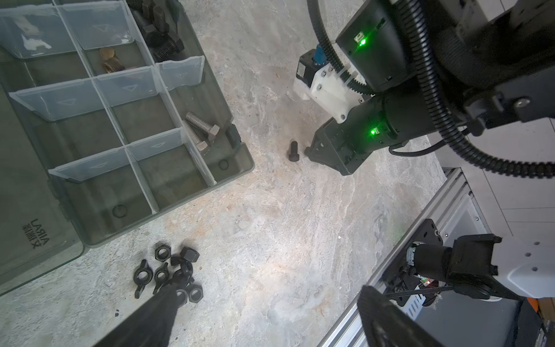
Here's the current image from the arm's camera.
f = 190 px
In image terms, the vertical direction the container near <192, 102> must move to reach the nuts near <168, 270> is down.
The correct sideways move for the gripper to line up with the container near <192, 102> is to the left.
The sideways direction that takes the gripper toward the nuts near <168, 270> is left.
